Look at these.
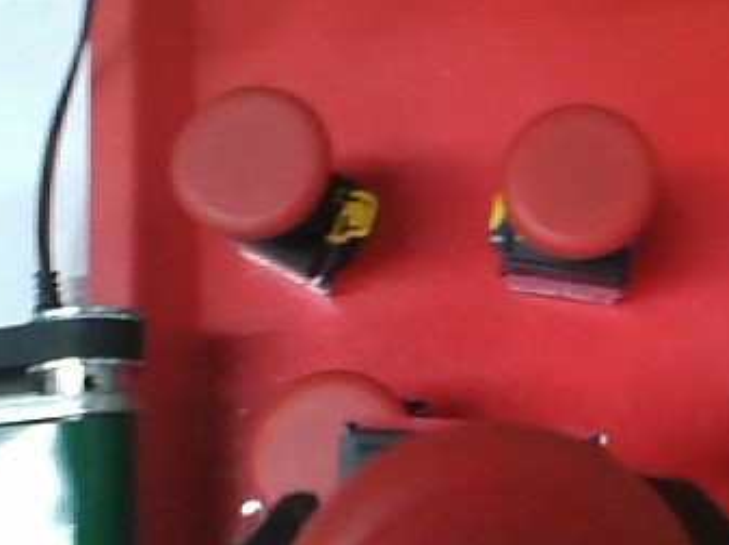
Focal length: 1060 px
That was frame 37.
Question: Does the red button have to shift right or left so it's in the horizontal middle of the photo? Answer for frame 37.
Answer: right

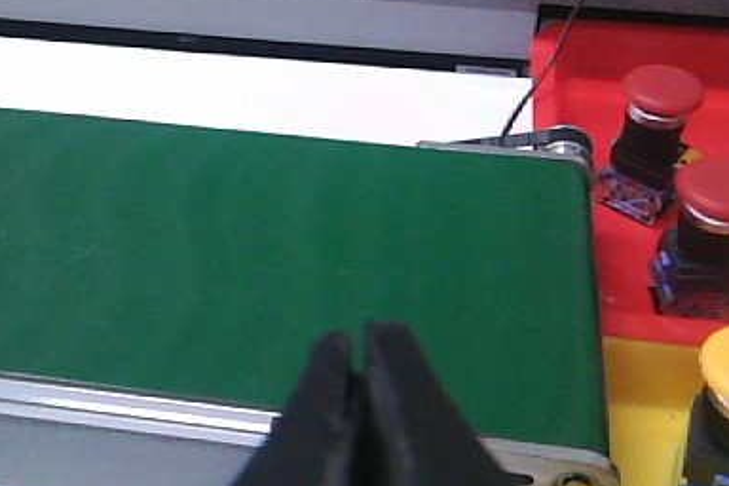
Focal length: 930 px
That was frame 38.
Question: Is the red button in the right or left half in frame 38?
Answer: right

